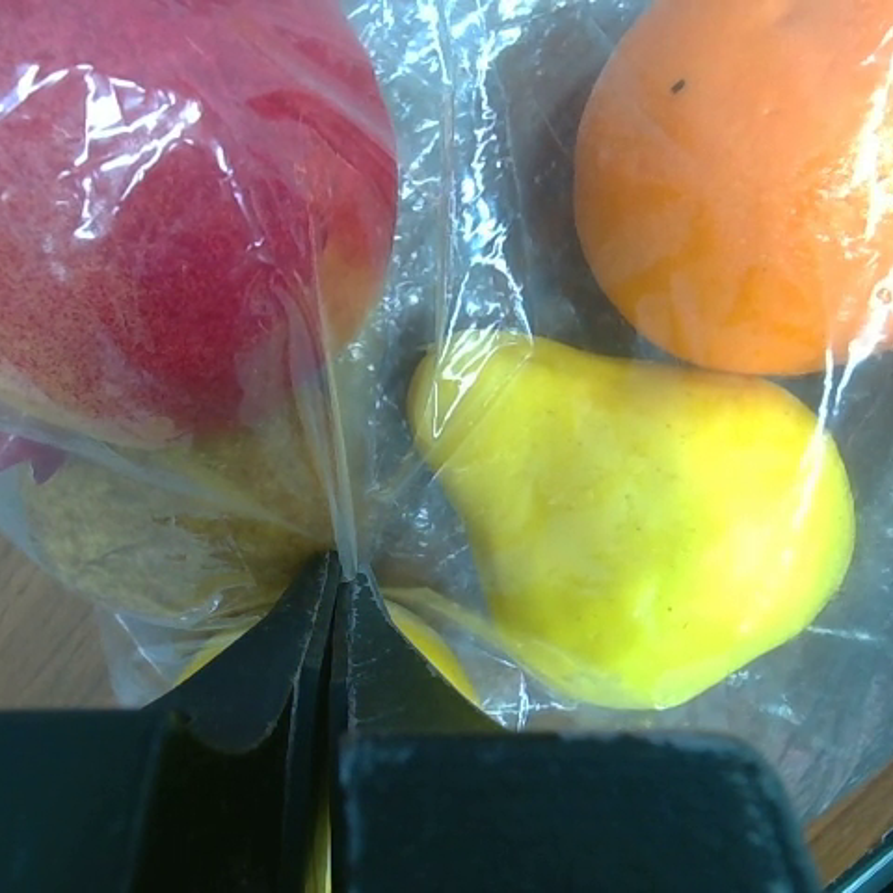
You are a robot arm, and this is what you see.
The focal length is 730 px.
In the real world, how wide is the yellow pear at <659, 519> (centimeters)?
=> 8.2
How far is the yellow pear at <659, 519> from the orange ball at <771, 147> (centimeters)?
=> 6.6
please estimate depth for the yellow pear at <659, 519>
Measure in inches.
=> 5.4
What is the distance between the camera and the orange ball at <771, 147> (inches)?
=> 4.6
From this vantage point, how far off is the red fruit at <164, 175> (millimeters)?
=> 118
